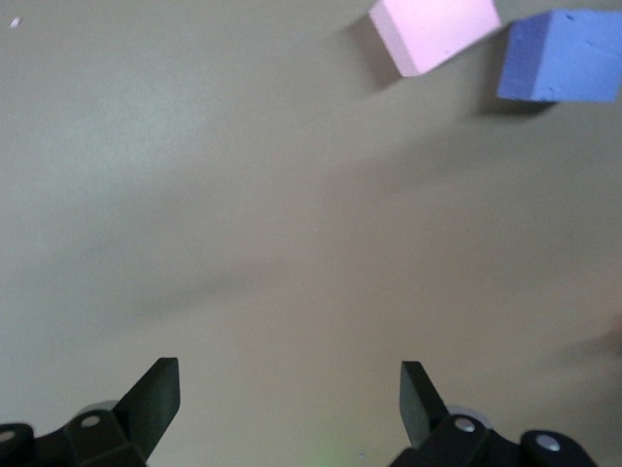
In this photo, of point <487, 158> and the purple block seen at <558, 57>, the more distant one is point <487, 158>.
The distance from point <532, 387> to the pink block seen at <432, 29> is 44 cm.
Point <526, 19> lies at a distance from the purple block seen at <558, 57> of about 5 cm.
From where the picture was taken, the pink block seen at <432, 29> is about 27 cm away.
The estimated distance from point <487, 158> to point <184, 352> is 40 cm.
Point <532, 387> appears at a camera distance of 47 cm.
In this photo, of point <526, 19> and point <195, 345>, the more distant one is point <195, 345>.
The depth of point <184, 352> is 45 cm.
